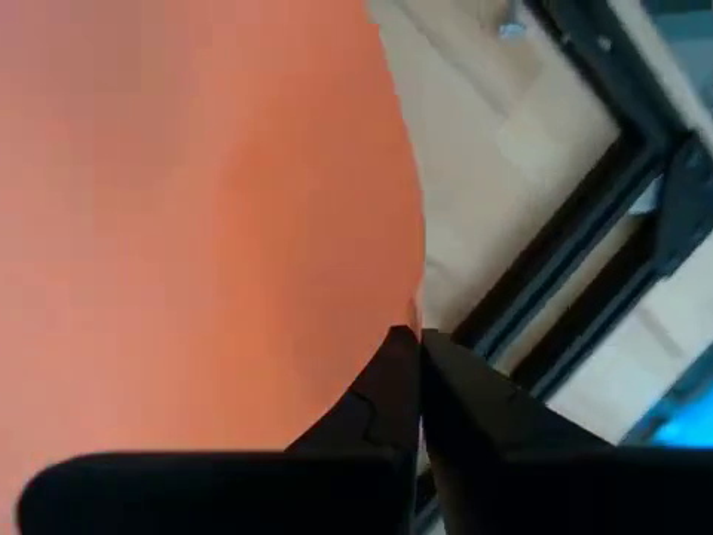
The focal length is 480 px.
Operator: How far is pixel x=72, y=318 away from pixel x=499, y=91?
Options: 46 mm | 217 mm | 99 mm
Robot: 217 mm
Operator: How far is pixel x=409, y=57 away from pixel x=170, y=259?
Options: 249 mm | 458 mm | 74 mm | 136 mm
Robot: 136 mm
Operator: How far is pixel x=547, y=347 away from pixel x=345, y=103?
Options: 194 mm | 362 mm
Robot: 194 mm
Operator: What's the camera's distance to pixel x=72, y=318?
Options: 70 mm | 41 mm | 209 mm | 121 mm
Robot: 209 mm
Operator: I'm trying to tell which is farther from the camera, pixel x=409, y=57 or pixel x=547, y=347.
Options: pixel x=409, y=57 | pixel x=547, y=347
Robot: pixel x=547, y=347
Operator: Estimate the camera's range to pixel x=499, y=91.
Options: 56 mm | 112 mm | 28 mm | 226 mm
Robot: 226 mm
